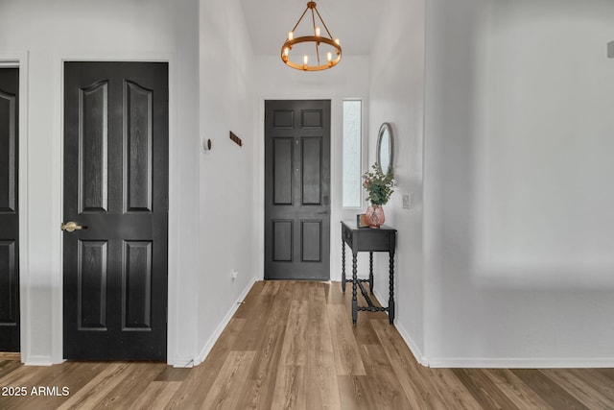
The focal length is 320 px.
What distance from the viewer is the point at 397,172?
9.58ft

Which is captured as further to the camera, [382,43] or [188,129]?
[382,43]

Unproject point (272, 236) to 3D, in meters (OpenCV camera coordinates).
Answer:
(-0.48, 0.44, 4.51)

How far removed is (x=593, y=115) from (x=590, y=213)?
66 centimetres

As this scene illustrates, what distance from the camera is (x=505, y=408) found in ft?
5.66

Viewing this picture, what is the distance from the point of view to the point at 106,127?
2221mm

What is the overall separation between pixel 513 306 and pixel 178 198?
238 centimetres

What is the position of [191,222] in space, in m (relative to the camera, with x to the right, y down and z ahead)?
(-0.78, 0.12, 2.18)

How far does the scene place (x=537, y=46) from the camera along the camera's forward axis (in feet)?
7.10

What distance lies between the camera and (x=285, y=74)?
14.7 ft

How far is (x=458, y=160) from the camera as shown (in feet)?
7.14

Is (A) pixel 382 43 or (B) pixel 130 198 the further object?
(A) pixel 382 43

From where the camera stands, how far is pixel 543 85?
2.17 m

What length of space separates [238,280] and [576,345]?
2.88 metres

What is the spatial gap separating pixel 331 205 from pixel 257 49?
2.34m

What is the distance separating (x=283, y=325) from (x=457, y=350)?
1398 millimetres

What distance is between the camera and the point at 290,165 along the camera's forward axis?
14.7ft

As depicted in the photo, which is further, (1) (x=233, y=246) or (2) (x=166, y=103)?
(1) (x=233, y=246)

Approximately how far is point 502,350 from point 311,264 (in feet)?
8.67

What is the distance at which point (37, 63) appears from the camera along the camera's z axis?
86.5 inches

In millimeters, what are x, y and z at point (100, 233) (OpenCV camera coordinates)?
(-1426, 199, 2217)
